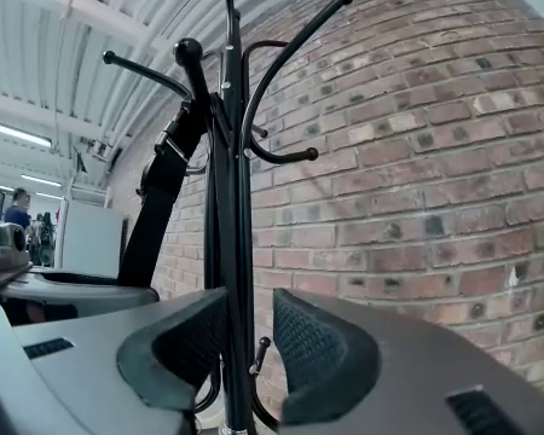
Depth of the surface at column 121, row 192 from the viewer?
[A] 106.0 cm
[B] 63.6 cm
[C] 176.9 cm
[C]
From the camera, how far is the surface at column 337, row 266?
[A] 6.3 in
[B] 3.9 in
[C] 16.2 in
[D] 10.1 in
[C]
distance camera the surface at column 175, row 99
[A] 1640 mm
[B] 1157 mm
[B]
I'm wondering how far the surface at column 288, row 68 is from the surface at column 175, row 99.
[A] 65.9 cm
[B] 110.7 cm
[B]
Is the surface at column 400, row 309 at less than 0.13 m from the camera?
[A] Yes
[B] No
[B]
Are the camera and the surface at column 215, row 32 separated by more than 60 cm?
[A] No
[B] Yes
[B]
